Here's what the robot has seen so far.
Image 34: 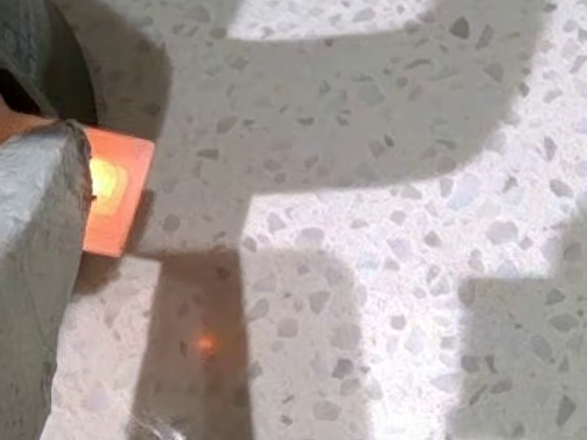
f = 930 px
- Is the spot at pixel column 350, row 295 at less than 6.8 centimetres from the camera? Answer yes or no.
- no
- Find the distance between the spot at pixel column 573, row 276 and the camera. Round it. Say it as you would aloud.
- fifteen centimetres
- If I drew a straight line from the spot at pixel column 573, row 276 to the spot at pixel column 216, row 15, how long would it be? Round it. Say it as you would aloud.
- eight centimetres
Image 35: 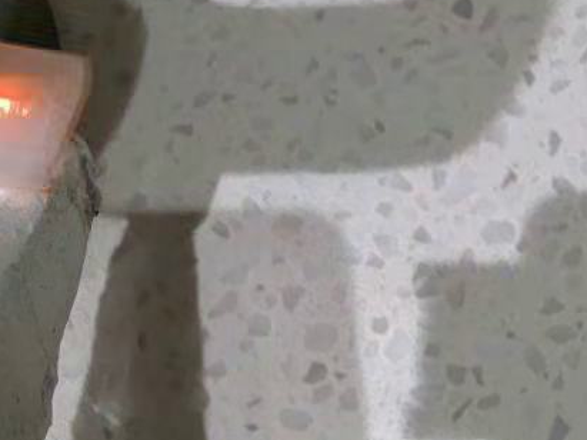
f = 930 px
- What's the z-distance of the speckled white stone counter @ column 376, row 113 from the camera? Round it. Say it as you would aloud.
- fifteen centimetres
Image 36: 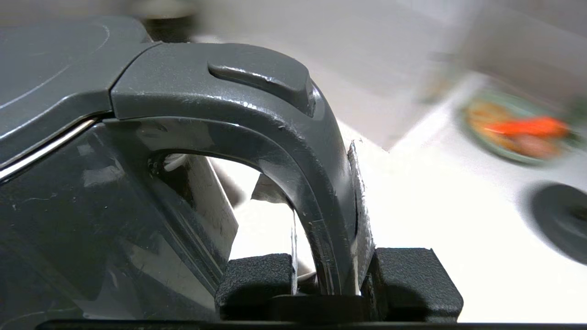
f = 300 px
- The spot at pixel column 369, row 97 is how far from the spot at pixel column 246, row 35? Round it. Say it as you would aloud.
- thirty centimetres
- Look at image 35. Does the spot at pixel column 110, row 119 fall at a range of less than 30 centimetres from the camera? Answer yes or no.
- yes
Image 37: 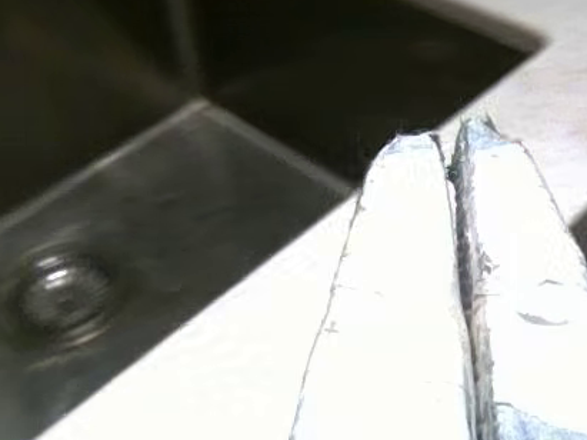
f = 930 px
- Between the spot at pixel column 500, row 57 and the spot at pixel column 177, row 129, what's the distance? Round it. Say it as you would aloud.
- thirty-eight centimetres
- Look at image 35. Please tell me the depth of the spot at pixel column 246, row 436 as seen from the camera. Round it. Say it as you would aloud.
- thirteen centimetres
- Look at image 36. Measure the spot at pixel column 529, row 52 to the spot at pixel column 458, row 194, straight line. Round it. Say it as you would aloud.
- thirty-five centimetres
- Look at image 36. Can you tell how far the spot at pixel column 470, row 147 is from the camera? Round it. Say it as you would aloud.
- fifty-four centimetres
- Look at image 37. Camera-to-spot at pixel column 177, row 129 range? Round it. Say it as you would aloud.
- eighty-nine centimetres
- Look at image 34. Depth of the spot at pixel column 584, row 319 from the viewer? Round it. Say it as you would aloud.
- fourteen centimetres
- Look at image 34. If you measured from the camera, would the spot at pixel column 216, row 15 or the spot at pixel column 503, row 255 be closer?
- the spot at pixel column 503, row 255
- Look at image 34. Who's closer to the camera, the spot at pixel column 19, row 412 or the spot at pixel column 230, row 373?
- the spot at pixel column 19, row 412
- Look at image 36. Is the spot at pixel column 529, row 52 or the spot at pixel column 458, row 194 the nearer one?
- the spot at pixel column 458, row 194
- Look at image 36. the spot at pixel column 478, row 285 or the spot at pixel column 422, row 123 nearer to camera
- the spot at pixel column 478, row 285
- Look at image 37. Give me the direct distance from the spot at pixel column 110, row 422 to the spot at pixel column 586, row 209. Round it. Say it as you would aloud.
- twenty-four centimetres
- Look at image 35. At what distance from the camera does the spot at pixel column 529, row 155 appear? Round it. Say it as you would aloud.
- fourteen centimetres
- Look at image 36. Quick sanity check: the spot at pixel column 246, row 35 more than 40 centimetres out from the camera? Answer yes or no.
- yes
